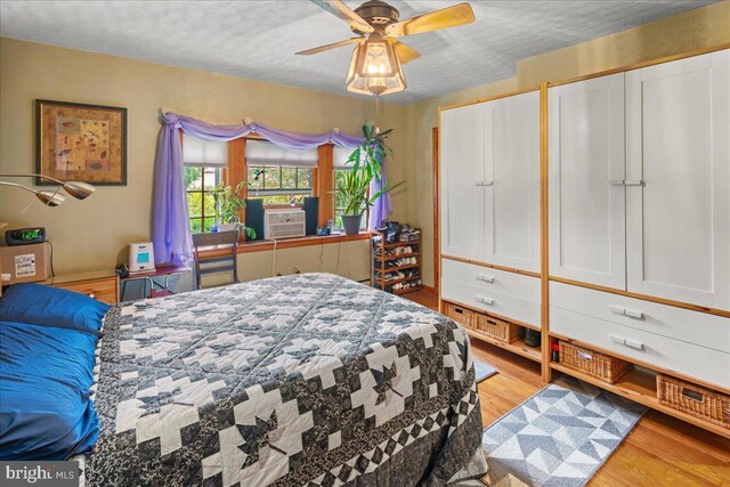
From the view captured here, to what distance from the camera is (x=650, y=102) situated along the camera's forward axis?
7.39 ft

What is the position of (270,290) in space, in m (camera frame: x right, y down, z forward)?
(-0.64, 0.32, 2.69)

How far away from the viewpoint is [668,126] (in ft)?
7.18

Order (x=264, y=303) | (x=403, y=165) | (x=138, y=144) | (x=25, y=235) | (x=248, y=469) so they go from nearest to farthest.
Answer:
(x=248, y=469), (x=264, y=303), (x=25, y=235), (x=138, y=144), (x=403, y=165)

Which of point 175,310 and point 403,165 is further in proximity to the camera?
point 403,165

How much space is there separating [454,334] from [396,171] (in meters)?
3.74

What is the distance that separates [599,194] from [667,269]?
59cm

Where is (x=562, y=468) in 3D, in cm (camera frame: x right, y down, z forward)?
(102, 115, 201)

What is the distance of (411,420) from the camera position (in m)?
1.78

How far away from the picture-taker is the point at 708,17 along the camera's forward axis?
2518 millimetres

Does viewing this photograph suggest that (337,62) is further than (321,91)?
No

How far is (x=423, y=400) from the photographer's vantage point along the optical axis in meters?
1.83

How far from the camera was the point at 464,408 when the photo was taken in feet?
6.33

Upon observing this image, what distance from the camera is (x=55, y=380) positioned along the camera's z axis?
1280mm

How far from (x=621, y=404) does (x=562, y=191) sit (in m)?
1.46

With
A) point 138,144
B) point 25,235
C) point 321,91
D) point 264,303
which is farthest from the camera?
point 321,91

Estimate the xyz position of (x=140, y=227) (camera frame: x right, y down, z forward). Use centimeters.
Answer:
(-208, -15, 363)

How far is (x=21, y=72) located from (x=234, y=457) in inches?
137

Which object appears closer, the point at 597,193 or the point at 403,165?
the point at 597,193

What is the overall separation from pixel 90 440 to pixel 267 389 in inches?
21.0

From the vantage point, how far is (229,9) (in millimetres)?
2529

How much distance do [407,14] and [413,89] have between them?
2.05m

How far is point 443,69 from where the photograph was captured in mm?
3814
